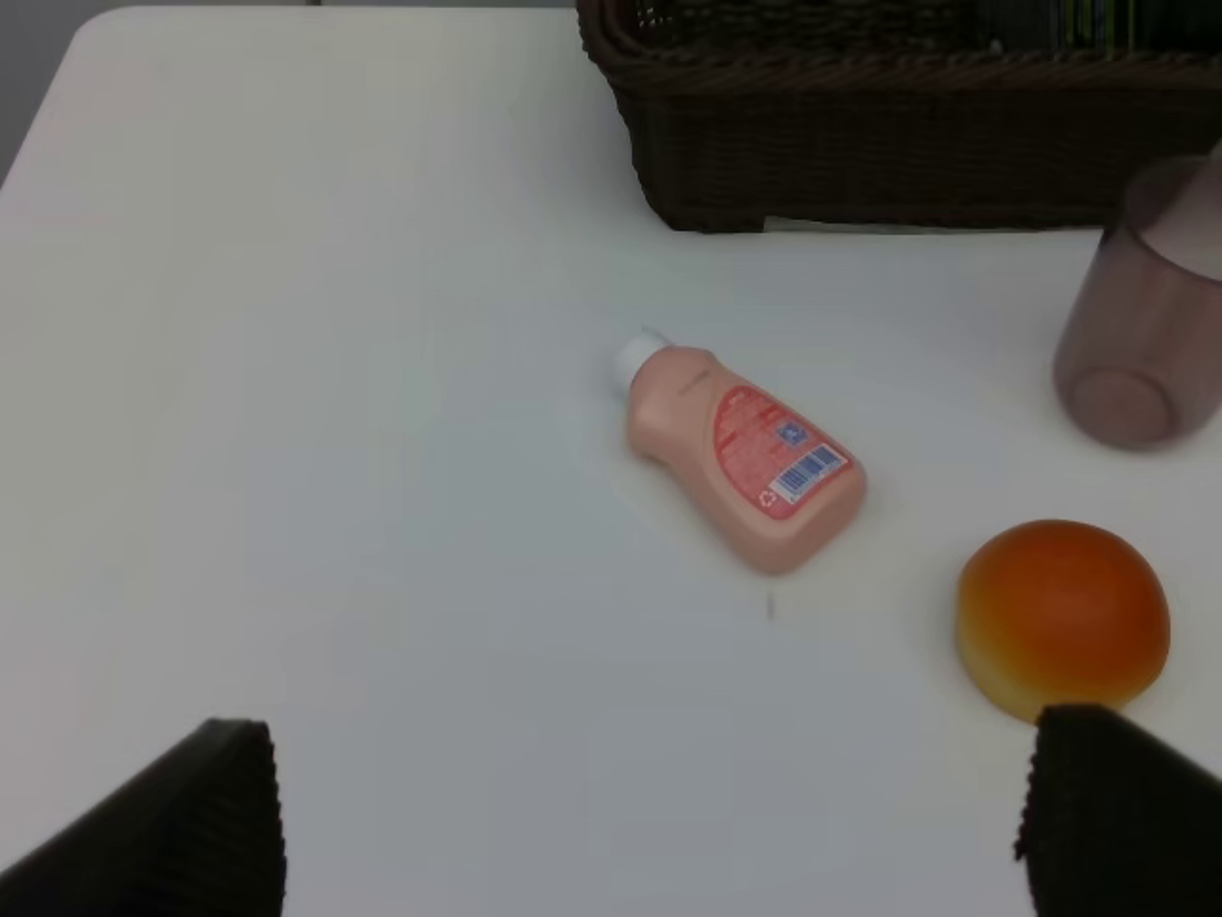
<question>Not the length, the width: how wide is the pink bottle? Don't use digits.</question>
<answer>two inches</answer>
